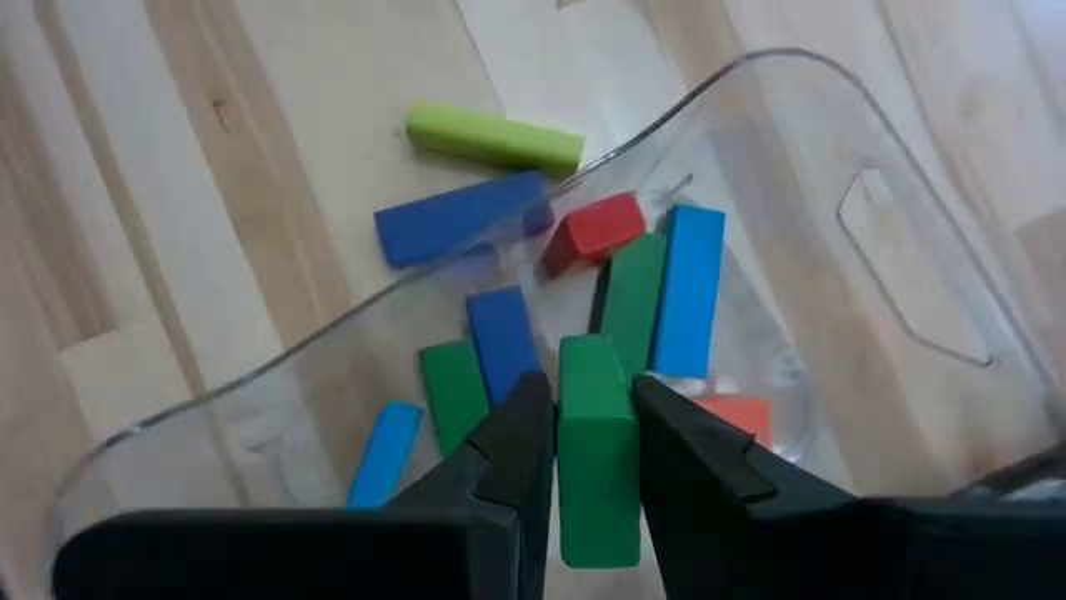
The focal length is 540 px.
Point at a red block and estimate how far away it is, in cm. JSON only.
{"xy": [602, 227], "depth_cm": 17.9}
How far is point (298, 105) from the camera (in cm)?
24.7
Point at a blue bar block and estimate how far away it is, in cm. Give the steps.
Pixel: (693, 224)
Endpoints: (680, 375), (697, 207)
Apparent size = sqrt((697 - 680)^2 + (375 - 207)^2) = 169 px
Physical size ≈ 7.5 cm
Depth = focal length * physical size / apparent size = 540 * 7.5 / 169 = 24.0 cm
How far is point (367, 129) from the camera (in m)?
0.25
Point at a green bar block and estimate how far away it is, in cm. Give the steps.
Pixel: (453, 382)
Endpoints: (429, 403), (484, 389)
Apparent size = sqrt((484 - 429)^2 + (403 - 389)^2) = 57 px
Physical size ≈ 2.4 cm
Depth = focal length * physical size / apparent size = 540 * 2.4 / 57 = 22.7 cm
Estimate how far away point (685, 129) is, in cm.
26.3
